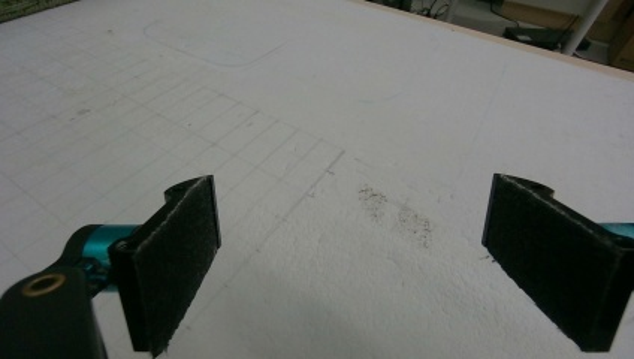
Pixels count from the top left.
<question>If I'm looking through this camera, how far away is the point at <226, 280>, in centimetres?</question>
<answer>About 15.9 centimetres</answer>
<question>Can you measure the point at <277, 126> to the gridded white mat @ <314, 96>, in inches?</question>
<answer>About 2.0 inches</answer>
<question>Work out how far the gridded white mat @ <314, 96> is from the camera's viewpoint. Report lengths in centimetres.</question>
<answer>About 27.1 centimetres</answer>
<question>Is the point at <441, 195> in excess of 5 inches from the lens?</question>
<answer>Yep</answer>
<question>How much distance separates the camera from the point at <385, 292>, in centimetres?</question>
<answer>About 15.9 centimetres</answer>
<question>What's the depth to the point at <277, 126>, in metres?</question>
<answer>About 0.242 metres</answer>
